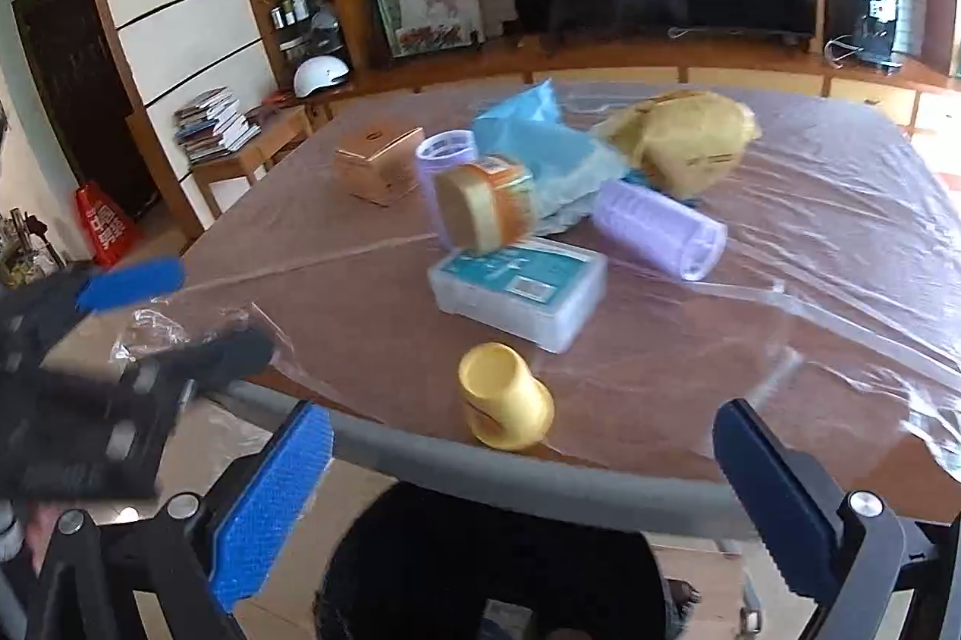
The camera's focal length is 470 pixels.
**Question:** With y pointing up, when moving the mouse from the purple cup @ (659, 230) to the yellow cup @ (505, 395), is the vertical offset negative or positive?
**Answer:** negative

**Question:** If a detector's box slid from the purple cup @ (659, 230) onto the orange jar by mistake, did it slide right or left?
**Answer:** left

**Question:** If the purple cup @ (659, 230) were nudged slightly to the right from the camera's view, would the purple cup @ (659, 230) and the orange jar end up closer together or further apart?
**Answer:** further apart

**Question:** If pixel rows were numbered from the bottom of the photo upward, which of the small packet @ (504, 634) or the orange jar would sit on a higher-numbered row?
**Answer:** the orange jar

